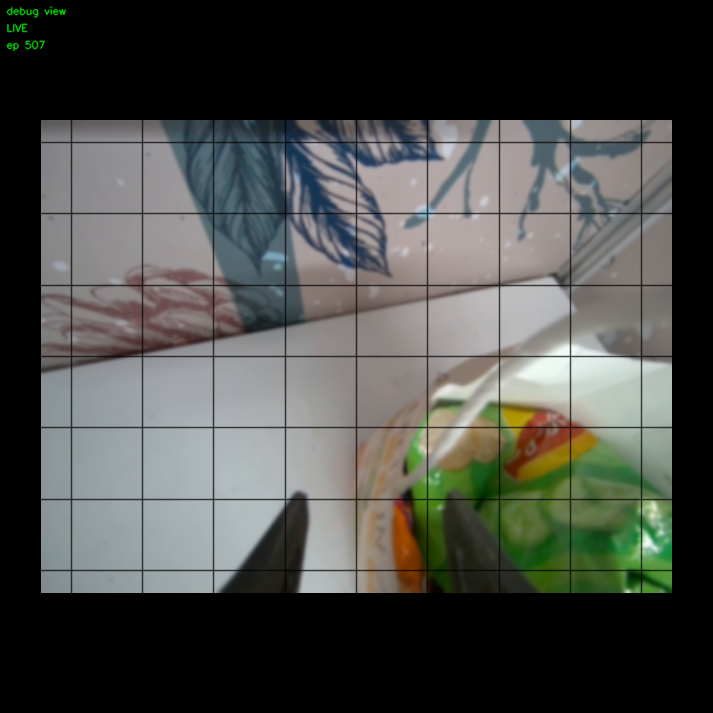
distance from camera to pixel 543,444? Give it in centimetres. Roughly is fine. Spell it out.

Seventeen centimetres.

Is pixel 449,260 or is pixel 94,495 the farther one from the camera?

Pixel 449,260.

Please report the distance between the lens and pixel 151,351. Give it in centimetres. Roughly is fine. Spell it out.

Thirty-nine centimetres.

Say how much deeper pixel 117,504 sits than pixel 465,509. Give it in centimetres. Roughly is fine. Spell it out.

Twenty-one centimetres.

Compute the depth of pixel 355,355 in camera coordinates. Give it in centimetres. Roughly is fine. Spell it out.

Forty centimetres.

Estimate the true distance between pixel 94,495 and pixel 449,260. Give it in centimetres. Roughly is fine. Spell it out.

Fifty-two centimetres.

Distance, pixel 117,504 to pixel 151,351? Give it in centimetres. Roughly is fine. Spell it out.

Eighteen centimetres.

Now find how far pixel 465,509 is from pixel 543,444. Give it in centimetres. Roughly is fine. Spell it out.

Thirteen centimetres.

